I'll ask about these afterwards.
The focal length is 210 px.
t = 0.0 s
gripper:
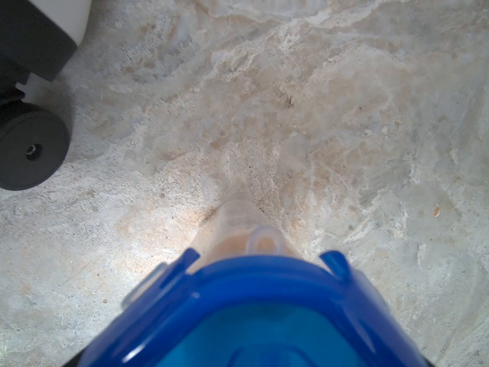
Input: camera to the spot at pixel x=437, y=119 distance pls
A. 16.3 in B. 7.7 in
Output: B
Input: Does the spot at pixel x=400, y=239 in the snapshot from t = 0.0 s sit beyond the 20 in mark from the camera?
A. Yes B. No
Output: B
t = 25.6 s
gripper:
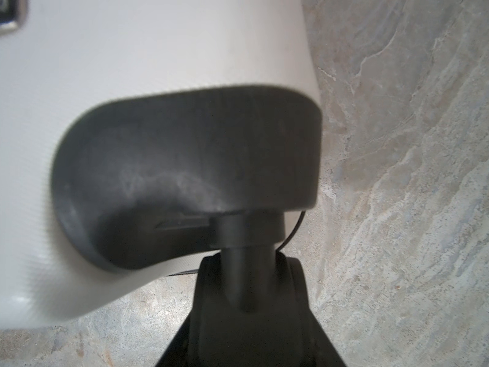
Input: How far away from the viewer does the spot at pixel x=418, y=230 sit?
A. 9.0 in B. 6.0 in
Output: A
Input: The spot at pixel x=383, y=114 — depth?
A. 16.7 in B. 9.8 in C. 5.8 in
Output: B
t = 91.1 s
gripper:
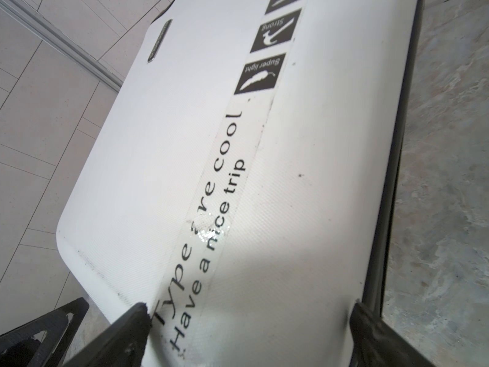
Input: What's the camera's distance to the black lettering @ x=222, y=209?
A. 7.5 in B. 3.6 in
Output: B
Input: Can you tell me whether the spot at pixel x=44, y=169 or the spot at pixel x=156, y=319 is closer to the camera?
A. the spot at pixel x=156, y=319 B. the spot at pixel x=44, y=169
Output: A
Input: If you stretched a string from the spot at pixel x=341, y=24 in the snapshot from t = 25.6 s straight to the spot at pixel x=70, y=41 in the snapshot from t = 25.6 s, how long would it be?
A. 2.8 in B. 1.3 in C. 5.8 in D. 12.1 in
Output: D
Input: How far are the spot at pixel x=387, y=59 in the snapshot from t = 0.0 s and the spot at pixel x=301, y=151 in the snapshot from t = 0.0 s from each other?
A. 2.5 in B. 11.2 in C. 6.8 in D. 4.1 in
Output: D
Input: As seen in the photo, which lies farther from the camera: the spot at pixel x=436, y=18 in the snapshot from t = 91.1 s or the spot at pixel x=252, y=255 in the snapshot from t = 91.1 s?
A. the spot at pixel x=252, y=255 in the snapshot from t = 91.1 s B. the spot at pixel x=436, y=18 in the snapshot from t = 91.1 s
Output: B
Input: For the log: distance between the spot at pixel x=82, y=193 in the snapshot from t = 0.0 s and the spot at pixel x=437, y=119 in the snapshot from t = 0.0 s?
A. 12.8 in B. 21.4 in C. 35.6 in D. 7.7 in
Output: A
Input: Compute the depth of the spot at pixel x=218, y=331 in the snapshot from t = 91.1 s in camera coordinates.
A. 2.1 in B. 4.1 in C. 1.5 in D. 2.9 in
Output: D
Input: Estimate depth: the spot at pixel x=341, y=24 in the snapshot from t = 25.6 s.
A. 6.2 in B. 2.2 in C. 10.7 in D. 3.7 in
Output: C
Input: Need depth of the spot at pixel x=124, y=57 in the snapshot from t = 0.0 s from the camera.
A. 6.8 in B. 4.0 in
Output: A
